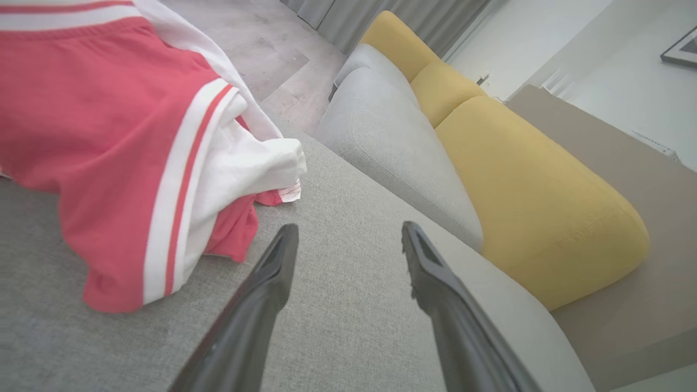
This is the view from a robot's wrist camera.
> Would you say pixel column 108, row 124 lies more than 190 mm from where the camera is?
no
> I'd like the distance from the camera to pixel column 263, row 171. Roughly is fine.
That's 171 mm.
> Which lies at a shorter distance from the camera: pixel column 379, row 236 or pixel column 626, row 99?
It looks like pixel column 379, row 236 is nearer.
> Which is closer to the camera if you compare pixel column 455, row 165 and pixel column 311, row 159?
Pixel column 311, row 159 is closer to the camera.
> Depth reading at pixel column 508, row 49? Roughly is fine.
Looks like 2076 mm.
